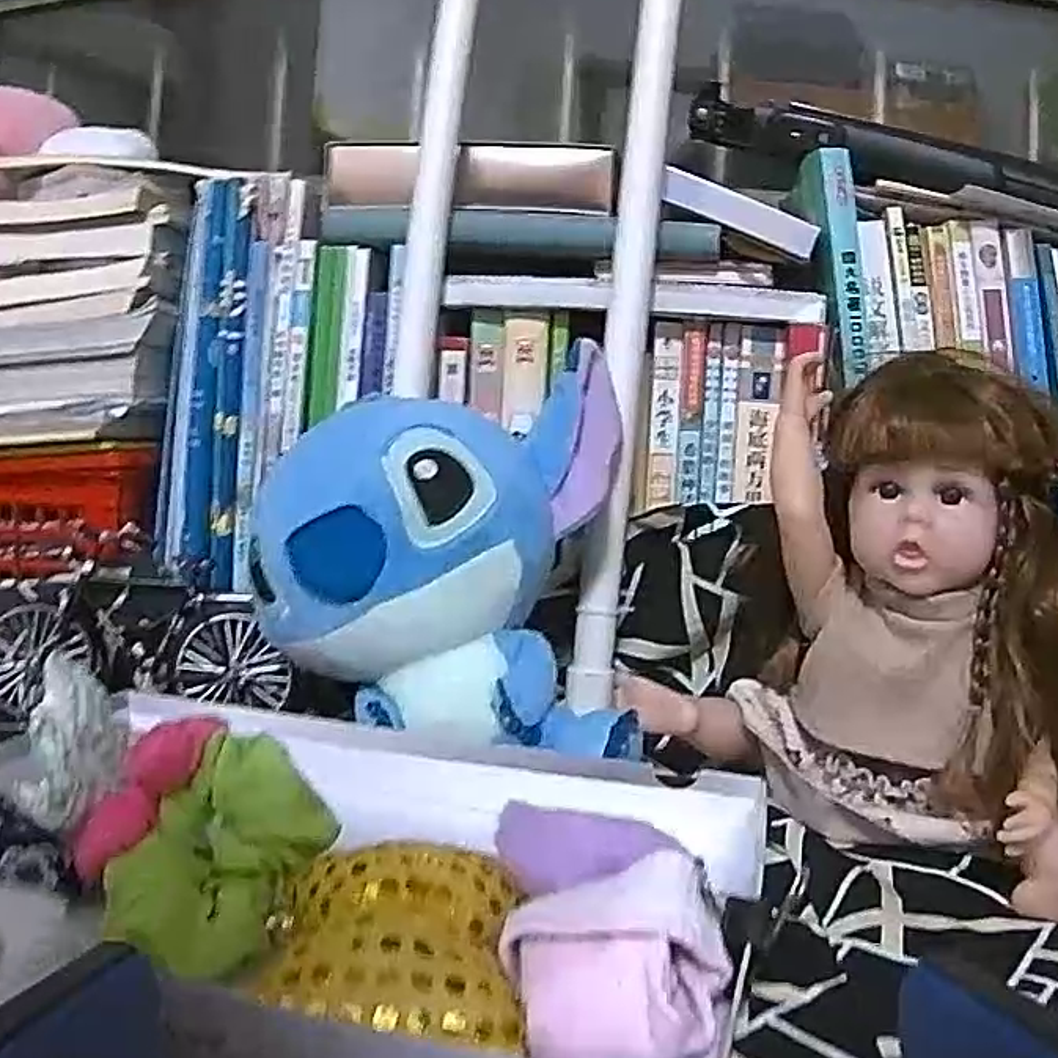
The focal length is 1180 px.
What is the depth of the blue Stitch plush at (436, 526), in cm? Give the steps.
Actual size ≈ 15.3 cm
Endpoints: (429, 401), (450, 745)
Size in the image = √((450 - 429)² + (745 - 401)²) = 345 px
Depth = focal length · actual size / size in the image = 1180 · 15.3 / 345 = 52.3 cm
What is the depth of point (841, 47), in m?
0.783
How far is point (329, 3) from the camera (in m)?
0.840
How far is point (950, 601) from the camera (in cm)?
48.4
